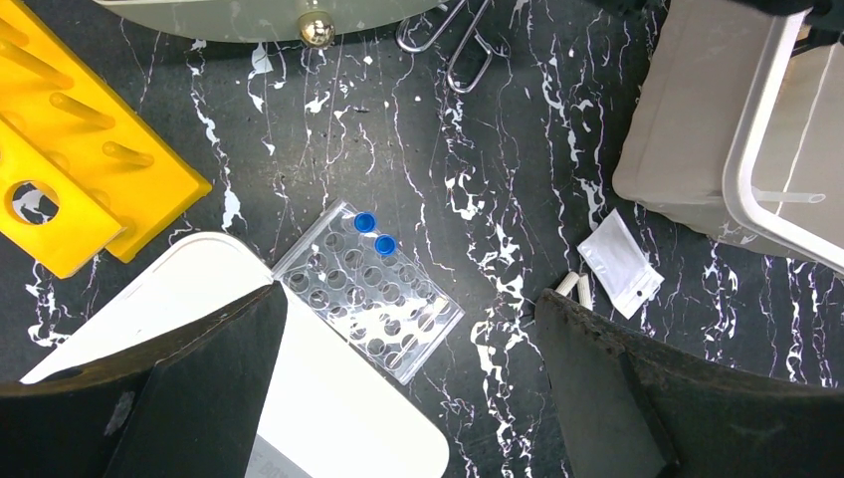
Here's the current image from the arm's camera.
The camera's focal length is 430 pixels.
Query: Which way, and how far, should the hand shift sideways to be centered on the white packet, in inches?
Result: right 7.6 inches
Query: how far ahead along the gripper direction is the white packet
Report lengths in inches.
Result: about 7.0 inches
